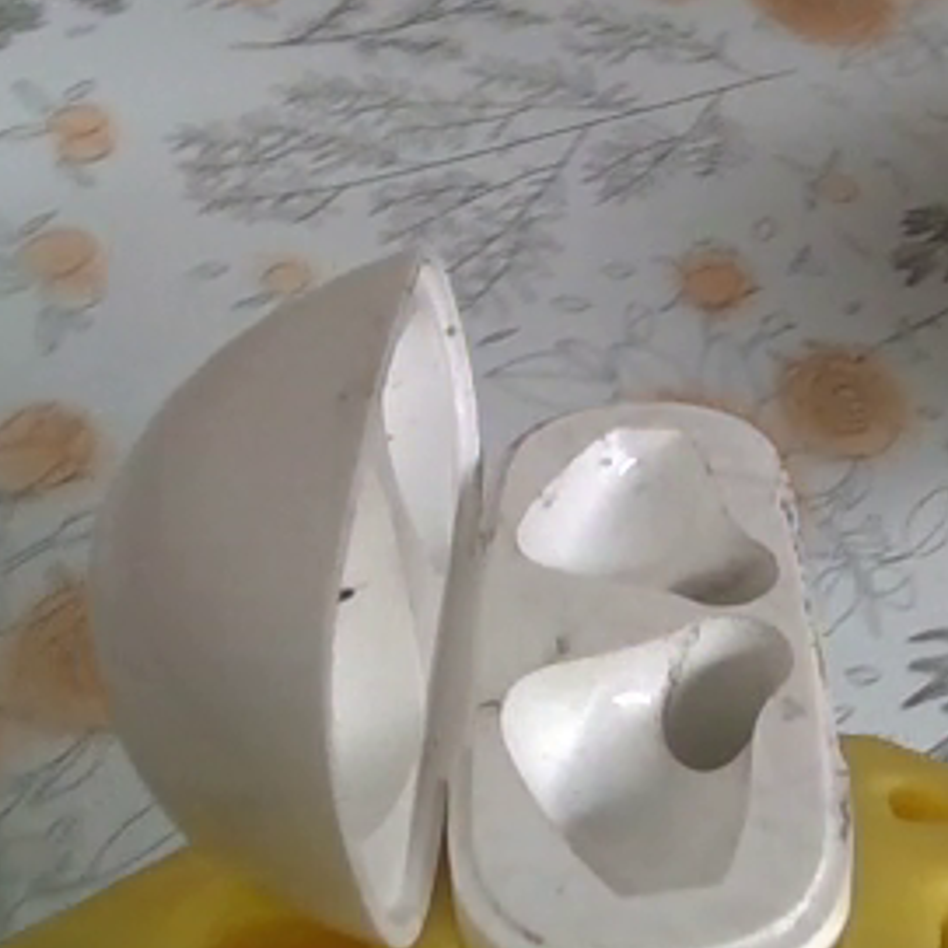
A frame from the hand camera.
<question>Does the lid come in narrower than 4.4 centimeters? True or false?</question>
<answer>true</answer>
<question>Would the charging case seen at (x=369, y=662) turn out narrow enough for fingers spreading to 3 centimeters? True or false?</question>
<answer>false</answer>
